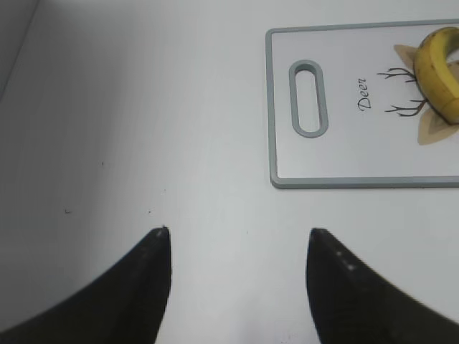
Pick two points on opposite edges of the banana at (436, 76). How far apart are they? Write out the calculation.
Real size ≈ 9.5 cm
Endpoints: (436, 31), (436, 110)
Size in pixels = 110 - 31 = 79 px
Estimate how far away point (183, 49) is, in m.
0.481
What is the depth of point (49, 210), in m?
0.395
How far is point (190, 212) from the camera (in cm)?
37.8
